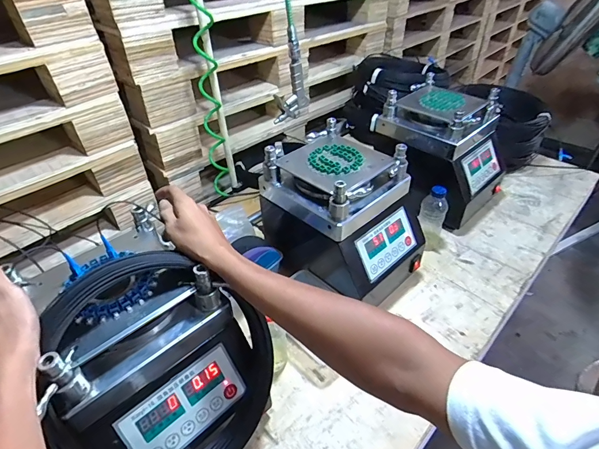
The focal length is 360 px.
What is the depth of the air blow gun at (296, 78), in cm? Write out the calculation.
Edge pixels: (291, 24), (291, 119)
Physical size ≈ 18.8 cm
Apparent size = 119 − 24 = 95 px
Depth = focal length × physical size / apparent size = 360 × 18.8 / 95 = 71.2 cm
